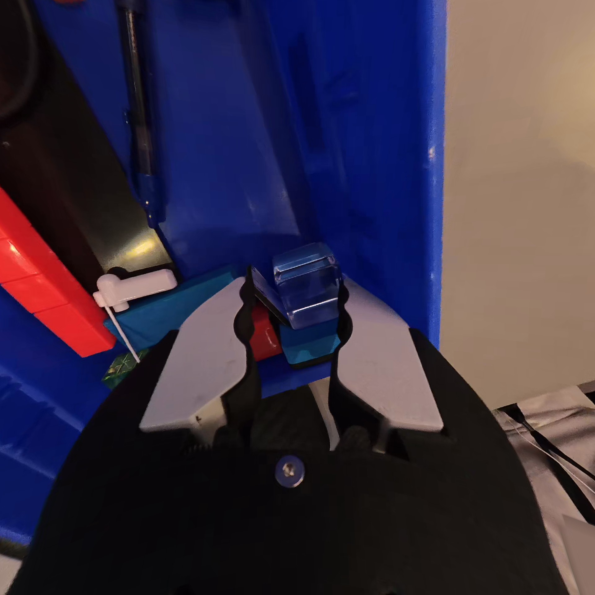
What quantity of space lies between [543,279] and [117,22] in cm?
33.4

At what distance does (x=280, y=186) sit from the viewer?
0.491ft

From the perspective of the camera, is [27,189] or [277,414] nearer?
[27,189]

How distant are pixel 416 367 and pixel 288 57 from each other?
139mm

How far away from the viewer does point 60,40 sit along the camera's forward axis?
0.11 metres

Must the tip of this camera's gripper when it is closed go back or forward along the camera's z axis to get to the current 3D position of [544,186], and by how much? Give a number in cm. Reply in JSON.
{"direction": "forward", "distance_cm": 3.4}

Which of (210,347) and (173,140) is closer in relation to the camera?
(210,347)

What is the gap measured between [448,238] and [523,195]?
57 mm

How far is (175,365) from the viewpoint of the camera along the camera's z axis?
0.08m

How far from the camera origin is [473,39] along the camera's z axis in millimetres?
131

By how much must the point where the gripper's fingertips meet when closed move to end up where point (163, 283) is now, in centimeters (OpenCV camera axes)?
(-8.2, 0.0, 1.0)

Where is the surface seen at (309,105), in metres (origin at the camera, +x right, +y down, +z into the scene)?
(0.005, -0.083, 0.109)

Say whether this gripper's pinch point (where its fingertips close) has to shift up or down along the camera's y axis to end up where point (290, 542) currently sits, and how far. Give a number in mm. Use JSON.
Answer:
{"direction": "down", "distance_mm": 49}

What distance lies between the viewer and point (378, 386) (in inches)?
2.81

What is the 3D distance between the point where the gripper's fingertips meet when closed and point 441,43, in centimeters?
10.7

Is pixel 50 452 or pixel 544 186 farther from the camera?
pixel 544 186

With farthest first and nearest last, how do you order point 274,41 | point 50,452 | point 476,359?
point 476,359, point 50,452, point 274,41

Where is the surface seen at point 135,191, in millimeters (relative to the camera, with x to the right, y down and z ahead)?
(-86, -56, 133)

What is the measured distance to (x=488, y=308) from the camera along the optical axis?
0.759 ft

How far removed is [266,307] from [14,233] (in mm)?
130

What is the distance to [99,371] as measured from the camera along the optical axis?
177 millimetres

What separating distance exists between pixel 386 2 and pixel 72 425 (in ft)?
0.77

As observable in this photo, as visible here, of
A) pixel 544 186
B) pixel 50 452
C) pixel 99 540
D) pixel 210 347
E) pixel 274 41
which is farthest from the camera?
pixel 544 186

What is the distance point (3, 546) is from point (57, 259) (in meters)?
2.91

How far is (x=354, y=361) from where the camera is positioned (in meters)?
0.08

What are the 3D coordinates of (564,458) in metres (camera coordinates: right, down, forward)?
(0.368, 0.222, 0.344)

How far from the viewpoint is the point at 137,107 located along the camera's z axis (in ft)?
0.38
